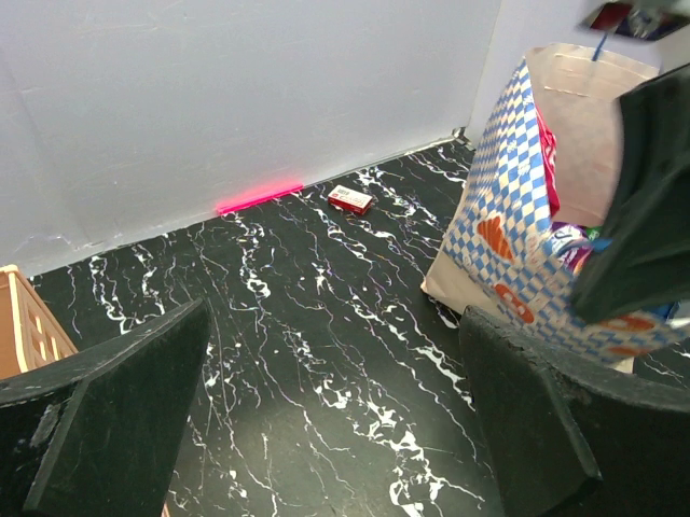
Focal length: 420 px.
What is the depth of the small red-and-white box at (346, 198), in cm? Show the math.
True size ≈ 7.4 cm
Endpoints: (330, 193), (369, 207)
Size in pixels = √((369 - 330)² + (207 - 193)²) = 41 px
Depth = focal length · true size / size in pixels = 420 · 7.4 / 41 = 75.8 cm
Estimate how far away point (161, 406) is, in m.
0.11
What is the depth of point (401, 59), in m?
0.75
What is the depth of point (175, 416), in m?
0.12
